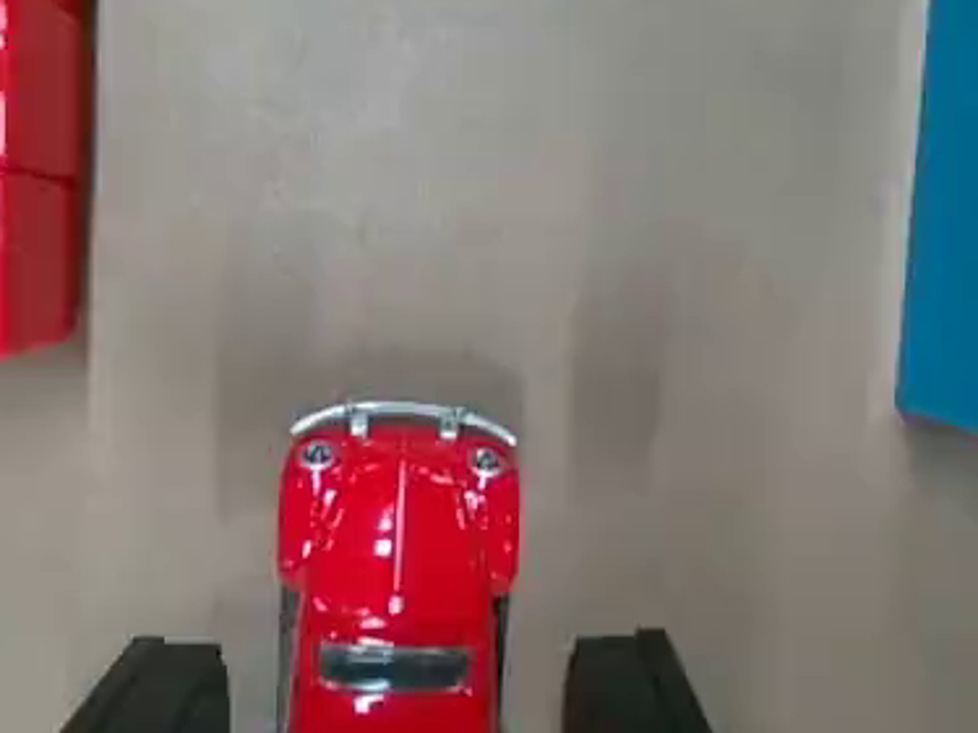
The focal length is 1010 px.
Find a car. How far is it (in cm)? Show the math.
Position in the image: (400, 491)
Edge pixels: (281, 681), (503, 691)
Span in the image = sqrt((503 - 281)**2 + (691 - 681)**2) = 222 px
Real span ~ 3.9 cm
Distance from the camera = focal length * real span / span in the image = 1010 * 3.9 / 222 = 17.7 cm
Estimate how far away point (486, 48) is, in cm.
19.8
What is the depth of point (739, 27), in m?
0.201
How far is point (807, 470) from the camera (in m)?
0.210
